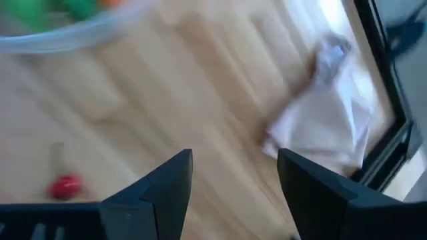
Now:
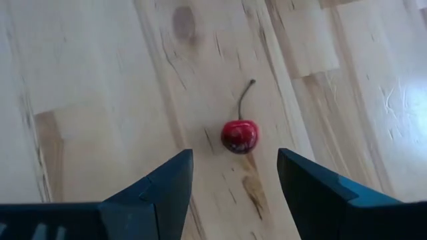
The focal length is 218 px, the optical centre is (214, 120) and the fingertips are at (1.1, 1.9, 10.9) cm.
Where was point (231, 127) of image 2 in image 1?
[61, 183]
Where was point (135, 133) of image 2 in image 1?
out of view
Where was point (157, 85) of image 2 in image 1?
out of view
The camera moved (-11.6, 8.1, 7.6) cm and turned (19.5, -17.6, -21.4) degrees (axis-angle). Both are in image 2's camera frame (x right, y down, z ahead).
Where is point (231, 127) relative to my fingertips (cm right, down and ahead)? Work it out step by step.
Same point in image 1: (61, 183)
Lens distortion: small
Corrected for the turn = (61, 183) rotated by (-19.5, 17.6, 21.4) degrees = (110, 205)
Disparity in x = 110 - 231 = -121 px
Pixels from centre = 110 - 214 = -104 px
Depth = (focal length * move right - pixels from centre * move ahead) / disparity = (218 * (-11.6) - (-104) * 7.6) / (-121) = (-2528.8 - (-790.4)) / (-121) = -1738.4 / (-121) = 14.4 cm
Right of the camera = (x - centre x) * depth / focal length = (231 - 214) * 14.4 / 218 = 1.1 cm
Down from the camera = (y - centre y) * depth / focal length = (127 - 120) * 14.4 / 218 = 0.5 cm
Offset = (right, down, depth) - fingertips = (1.1, 0.5, 14.4) - (1.1, 1.9, 10.9) = (0.0, -1.4, 3.5) cm
Is that point where the fingertips would close? no
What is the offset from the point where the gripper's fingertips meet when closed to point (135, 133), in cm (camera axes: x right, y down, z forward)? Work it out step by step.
Same point in image 1: out of view, so can't triangulate
Estimated depth ≈ 14.3 cm
Right of the camera = (x - centre x) * depth / focal length = (135 - 214) * 14.3 / 218 = -5.2 cm
Down from the camera = (y - centre y) * depth / focal length = (133 - 120) * 14.3 / 218 = 0.9 cm
Offset = (right, down, depth) - fingertips = (-5.2, 0.9, 14.3) - (1.1, 1.9, 10.9) = (-6.3, -1.0, 3.4) cm
Is that point where the fingertips would close? no
